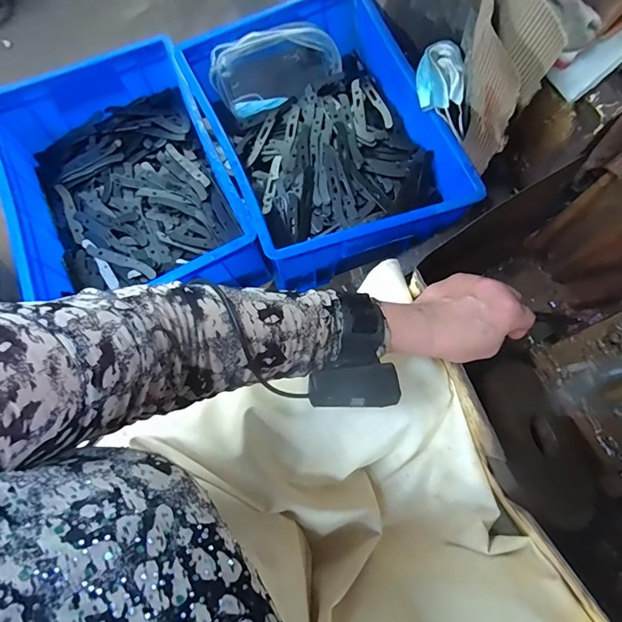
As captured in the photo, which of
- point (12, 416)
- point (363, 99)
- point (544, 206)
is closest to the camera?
point (12, 416)

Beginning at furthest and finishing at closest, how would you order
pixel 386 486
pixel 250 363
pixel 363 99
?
pixel 363 99, pixel 386 486, pixel 250 363

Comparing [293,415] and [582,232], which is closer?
[293,415]

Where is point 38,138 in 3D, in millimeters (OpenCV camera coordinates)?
(-451, -284, 732)

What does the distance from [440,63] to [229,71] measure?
0.329m

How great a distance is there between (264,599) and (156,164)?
25.48 inches

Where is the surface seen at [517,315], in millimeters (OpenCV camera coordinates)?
(186, 5, 364)

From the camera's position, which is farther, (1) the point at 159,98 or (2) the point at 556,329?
(1) the point at 159,98

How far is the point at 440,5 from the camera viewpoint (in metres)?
0.519

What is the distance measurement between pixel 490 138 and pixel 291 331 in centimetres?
35.9

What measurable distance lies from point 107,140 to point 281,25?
33.6cm

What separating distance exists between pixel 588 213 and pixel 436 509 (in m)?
0.388

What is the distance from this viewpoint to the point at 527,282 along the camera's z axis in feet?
2.035

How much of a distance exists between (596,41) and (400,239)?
291 mm

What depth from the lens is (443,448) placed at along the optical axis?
460 millimetres

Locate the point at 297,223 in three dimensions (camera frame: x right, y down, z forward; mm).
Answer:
(-19, -128, 628)

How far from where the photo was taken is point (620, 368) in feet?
1.461

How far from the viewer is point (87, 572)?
0.576 feet

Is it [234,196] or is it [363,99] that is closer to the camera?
[234,196]

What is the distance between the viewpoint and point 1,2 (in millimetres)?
1670

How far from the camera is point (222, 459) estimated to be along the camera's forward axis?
382 millimetres

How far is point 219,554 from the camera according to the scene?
0.705 feet

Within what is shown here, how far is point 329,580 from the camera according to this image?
40.5 centimetres
